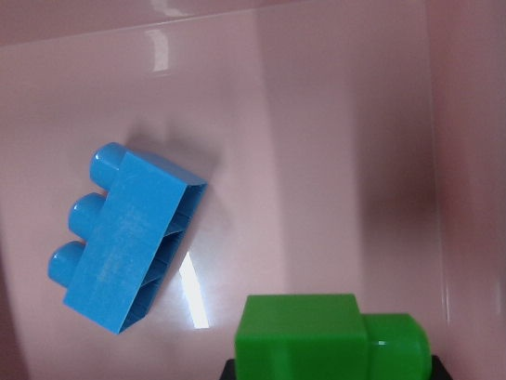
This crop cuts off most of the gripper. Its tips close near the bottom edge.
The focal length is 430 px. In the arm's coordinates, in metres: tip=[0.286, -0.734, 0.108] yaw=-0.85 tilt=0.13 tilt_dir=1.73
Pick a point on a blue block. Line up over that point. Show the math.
Blue block: pixel (133, 228)
Where the gripper would land: (330, 378)
Error right in the picture ≈ -0.108 m
Error up in the picture ≈ 0.054 m
Picture right, in the arm's axes = (cos(yaw), sin(yaw)) = (cos(-0.85), sin(-0.85)) = (0.660, -0.751)
Picture up, in the arm's axes = (-sin(yaw), cos(yaw)) = (0.751, 0.660)
Move = error right × picture right + error up × picture up = -0.108 × (0.660, -0.751) + 0.054 × (0.751, 0.660) = (-0.031, 0.117) m
New position = tip + move = (0.286, -0.734) + (-0.031, 0.117) = (0.255, -0.617) m
Distance to move = √((-0.031)² + 0.117²) = 0.121 m
Lined up before the move (within 0.02 m)? 0.121 ≥ 0.02, so no
